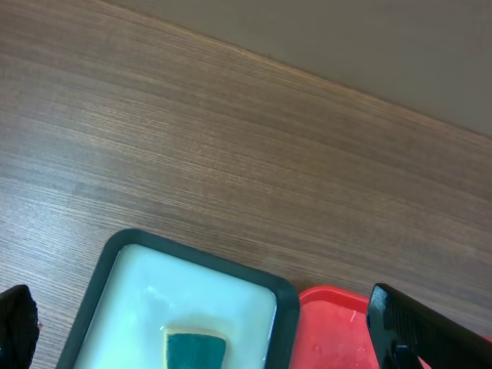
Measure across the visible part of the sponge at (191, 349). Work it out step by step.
Actual span ≈ 5.3 cm
Edges: (165, 349), (226, 349)
Span in pixels = 226 - 165 = 61 px
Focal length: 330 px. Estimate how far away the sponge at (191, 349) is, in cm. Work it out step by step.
Distance = focal length · actual span / span in pixels = 330 · 5.3 / 61 = 28.7 cm
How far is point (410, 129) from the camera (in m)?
0.437
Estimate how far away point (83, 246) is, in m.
0.336
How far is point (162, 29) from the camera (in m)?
0.439
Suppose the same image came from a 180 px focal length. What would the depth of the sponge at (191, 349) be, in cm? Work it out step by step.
Distance = focal length · actual span / span in pixels = 180 · 5.3 / 61 = 15.6 cm
